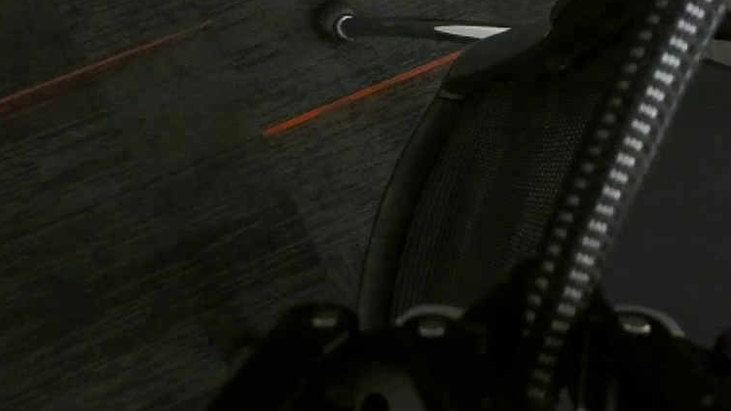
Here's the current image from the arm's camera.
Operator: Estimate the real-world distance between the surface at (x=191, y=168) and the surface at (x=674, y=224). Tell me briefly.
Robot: ~677mm
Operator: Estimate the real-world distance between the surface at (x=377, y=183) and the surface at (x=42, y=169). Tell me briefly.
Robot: ~469mm
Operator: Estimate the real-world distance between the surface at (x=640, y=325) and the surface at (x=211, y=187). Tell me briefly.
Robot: ~967mm
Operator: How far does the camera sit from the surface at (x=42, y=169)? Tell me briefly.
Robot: 1020mm from the camera.
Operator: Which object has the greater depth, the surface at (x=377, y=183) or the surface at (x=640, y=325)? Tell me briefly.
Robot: the surface at (x=377, y=183)
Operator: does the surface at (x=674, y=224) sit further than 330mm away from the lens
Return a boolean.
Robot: true
